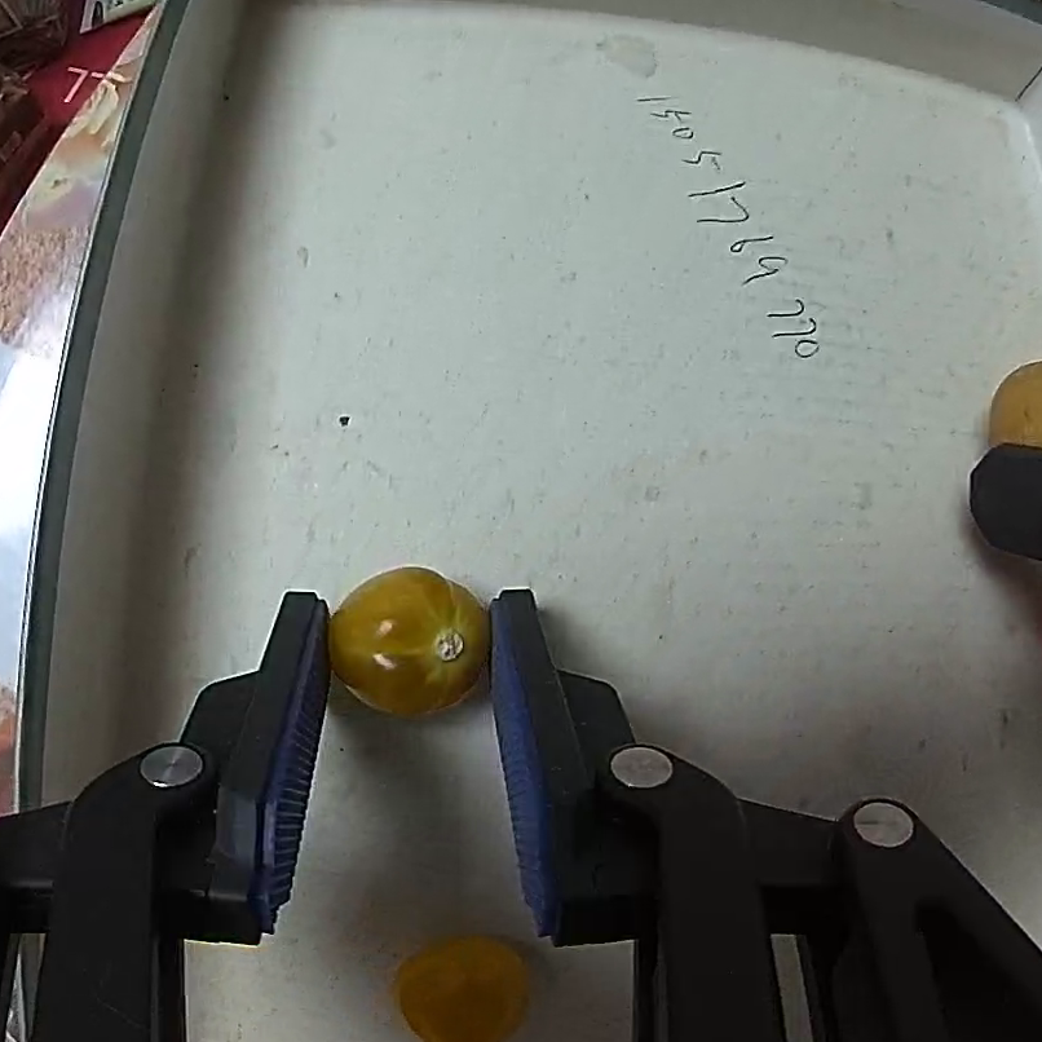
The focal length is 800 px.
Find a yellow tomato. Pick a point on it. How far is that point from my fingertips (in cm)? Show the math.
Where the fingertips would meet: at (407, 617), depth ≈ 13.1 cm
Yellow tomato: at (410, 657), depth ≈ 11.1 cm
Ahead = object depth - fingertip depth = 11.1 - 13.1 = -2.0 cm
Right of the fingertips ≈ 0.0 cm
Down from the fingertips ≈ 0.1 cm
Distance = √(ahead² + right² + down²) = √((-2.0)² + 0.0² + 0.1²) = 2.0 cm
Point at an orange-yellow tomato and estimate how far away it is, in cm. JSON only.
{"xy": [460, 998], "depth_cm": 9.9}
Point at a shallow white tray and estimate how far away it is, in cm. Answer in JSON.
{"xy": [145, 172], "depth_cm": 12.6}
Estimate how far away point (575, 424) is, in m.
0.139
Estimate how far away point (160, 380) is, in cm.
13.7
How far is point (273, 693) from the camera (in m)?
0.091
